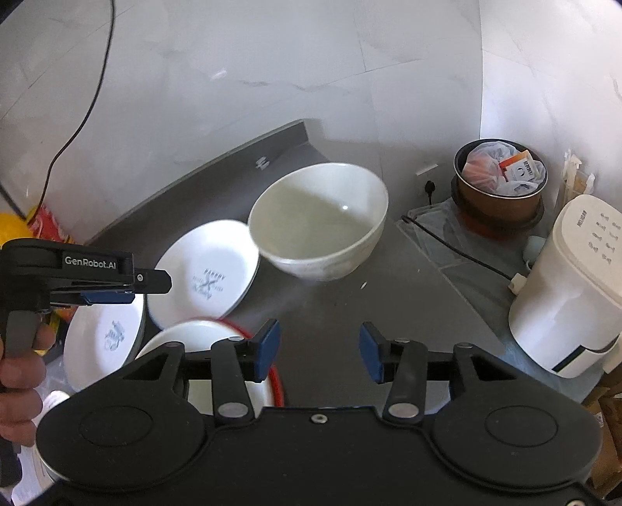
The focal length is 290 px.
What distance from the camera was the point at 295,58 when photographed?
428 millimetres

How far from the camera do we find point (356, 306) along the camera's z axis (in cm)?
29.8

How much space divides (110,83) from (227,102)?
0.219 m

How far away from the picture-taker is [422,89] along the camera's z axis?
57.0cm

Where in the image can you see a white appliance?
(571, 287)

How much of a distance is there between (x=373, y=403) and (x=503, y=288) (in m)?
0.426

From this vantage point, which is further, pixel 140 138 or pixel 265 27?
pixel 140 138

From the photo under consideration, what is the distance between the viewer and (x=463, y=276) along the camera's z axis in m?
0.546

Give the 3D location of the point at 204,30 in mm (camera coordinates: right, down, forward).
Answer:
(-186, -366, 329)

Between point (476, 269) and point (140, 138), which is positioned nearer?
point (140, 138)

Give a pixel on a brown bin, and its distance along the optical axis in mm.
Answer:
(500, 191), 506 mm

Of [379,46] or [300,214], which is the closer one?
[300,214]

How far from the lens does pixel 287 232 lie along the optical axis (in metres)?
0.350

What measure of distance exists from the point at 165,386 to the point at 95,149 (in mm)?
523

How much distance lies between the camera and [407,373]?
72 millimetres

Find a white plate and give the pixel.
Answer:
(182,339)

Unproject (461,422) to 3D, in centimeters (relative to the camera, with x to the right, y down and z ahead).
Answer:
(3.0, 3.5, 4.9)

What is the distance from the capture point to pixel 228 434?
48 millimetres

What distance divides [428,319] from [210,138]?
46.0 centimetres

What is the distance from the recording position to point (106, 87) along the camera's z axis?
312 mm
